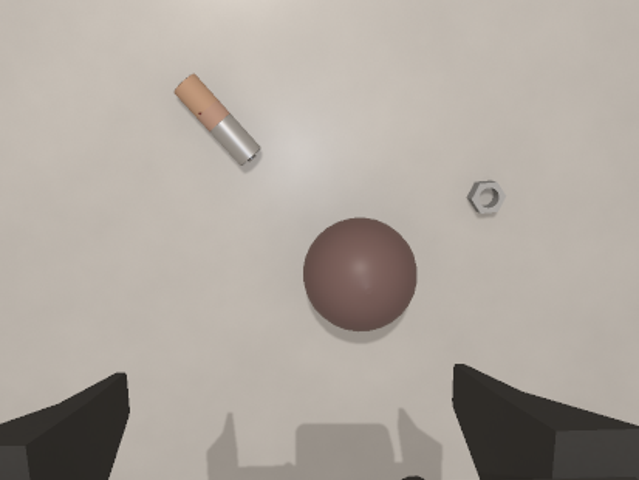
Input: which one closer to camera, the ball near (359, 274) or the nut near (495, 198)? Return JSON.
Output: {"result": "ball"}
Input: What's the depth of pixel (628, 30) in this frame (millimetres)? Return JSON.
Output: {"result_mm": 299}
Input: Tell me how far into the scene the battery near (217, 120) sits, measured from the camera. Measure in millimetres. Return JSON.
Output: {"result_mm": 278}
